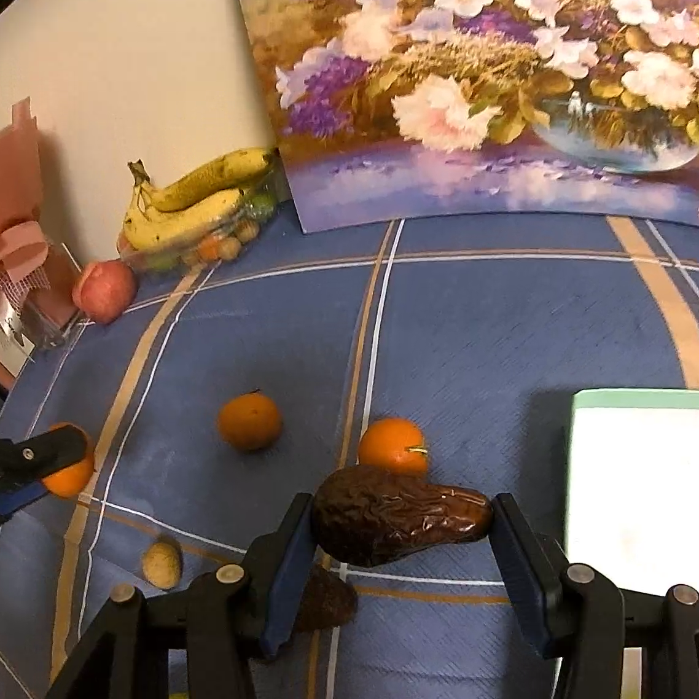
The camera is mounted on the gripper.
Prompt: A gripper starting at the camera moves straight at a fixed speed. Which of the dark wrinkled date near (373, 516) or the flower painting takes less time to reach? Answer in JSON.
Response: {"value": "the dark wrinkled date"}

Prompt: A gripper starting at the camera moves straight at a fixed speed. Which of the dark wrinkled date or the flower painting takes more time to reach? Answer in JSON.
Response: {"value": "the flower painting"}

